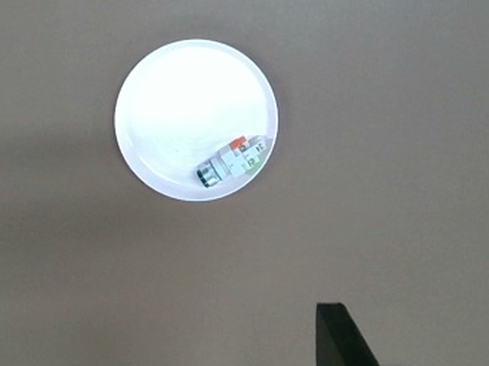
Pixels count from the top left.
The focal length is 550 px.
Query: Need depth of the small white plate from the camera. Give it in mm.
Result: About 633 millimetres.
Query: How much is the width of the small white plate? Give it in mm.
Result: About 185 millimetres.
